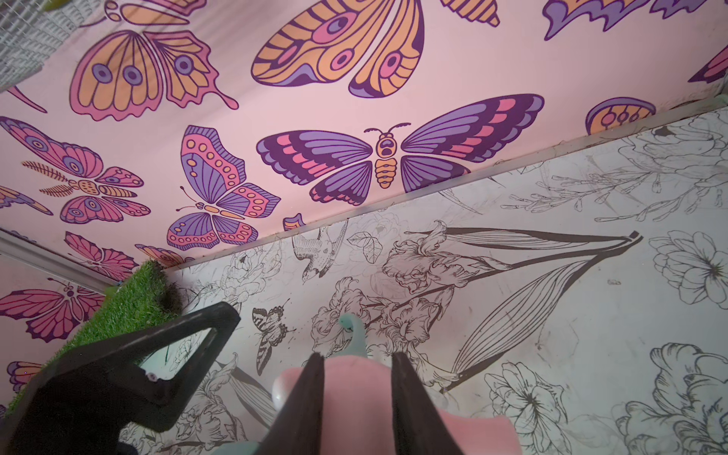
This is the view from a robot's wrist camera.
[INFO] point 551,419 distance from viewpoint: 19.7 cm.
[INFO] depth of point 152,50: 29.5 cm.
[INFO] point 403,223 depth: 36.7 cm.
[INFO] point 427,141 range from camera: 35.9 cm.
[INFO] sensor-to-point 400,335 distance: 28.1 cm.
